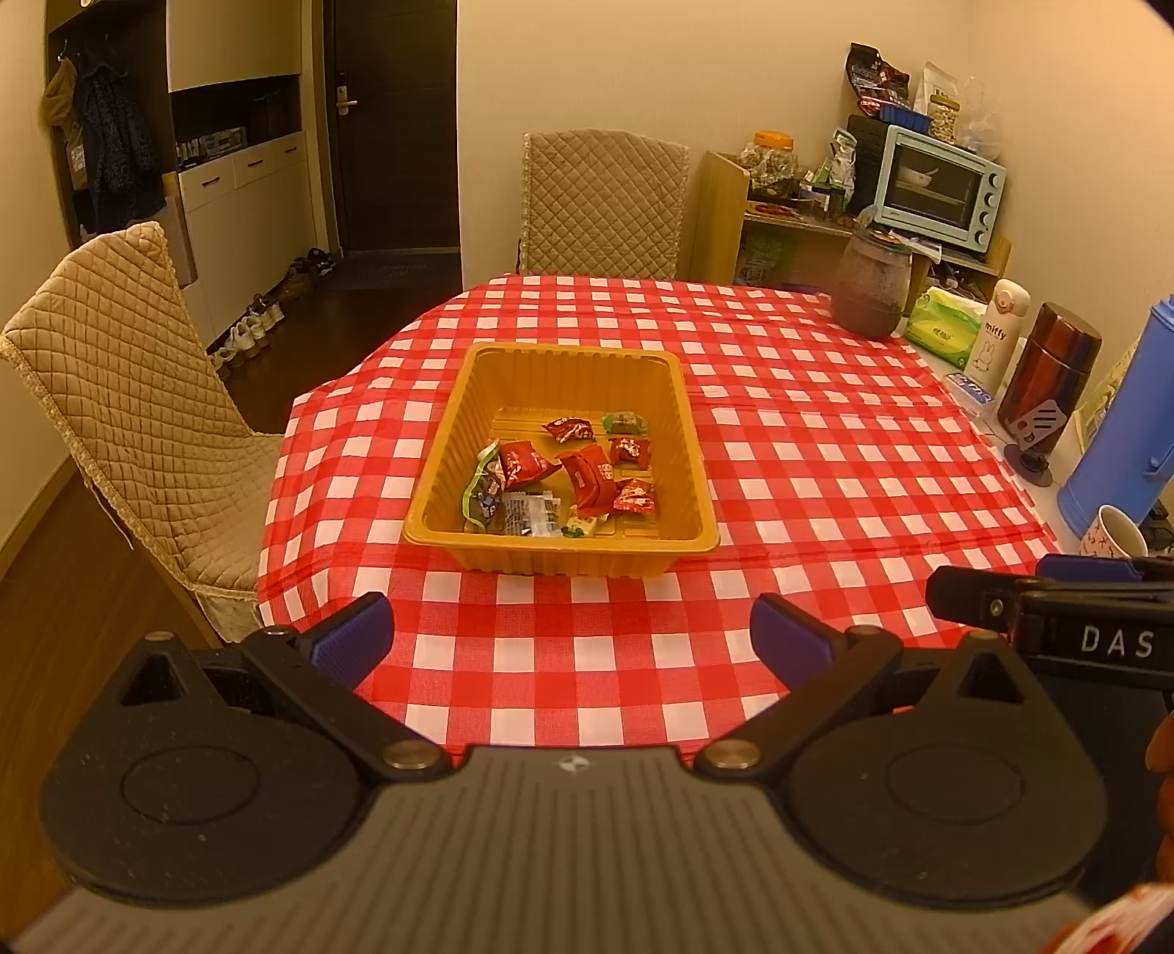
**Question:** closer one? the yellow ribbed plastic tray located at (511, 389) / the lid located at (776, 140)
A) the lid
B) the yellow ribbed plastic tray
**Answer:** B

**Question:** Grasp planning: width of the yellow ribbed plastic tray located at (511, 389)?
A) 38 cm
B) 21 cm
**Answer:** B

